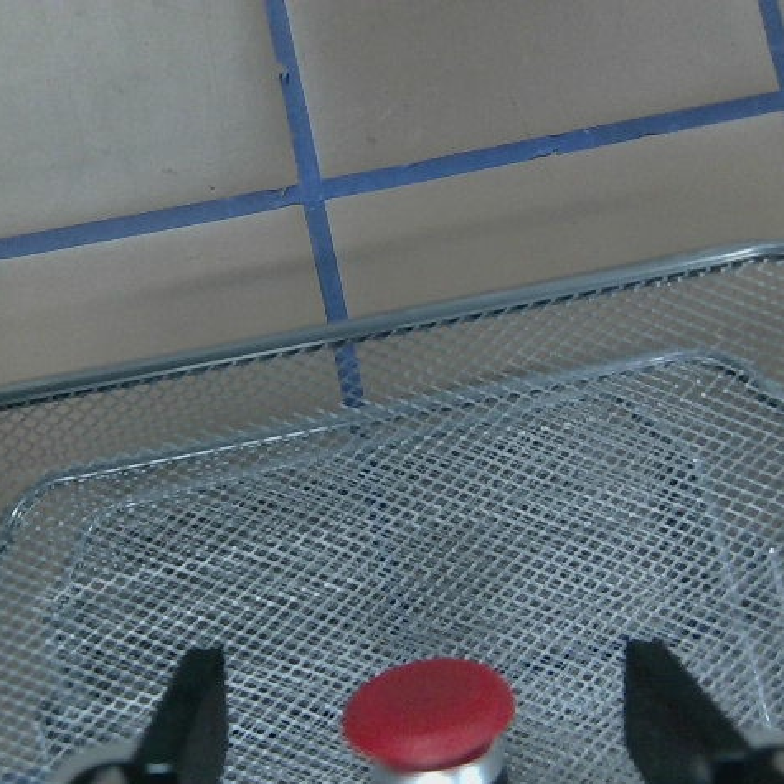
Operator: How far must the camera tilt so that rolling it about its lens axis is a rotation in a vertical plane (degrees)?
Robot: Roughly 84 degrees.
